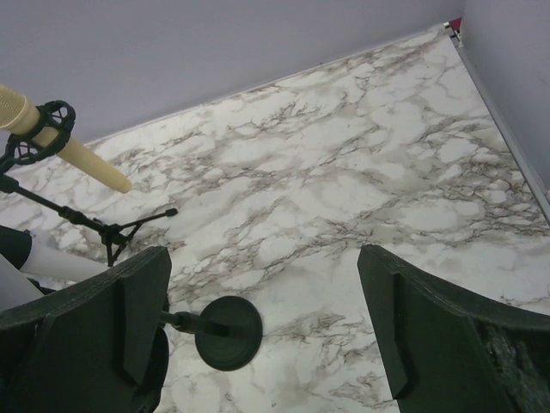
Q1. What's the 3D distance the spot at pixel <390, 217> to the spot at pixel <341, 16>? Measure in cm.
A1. 38.9

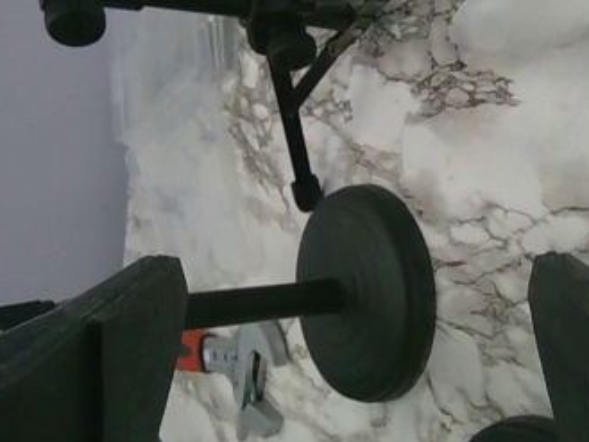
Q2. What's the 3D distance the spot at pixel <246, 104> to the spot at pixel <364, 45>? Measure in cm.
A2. 15.1

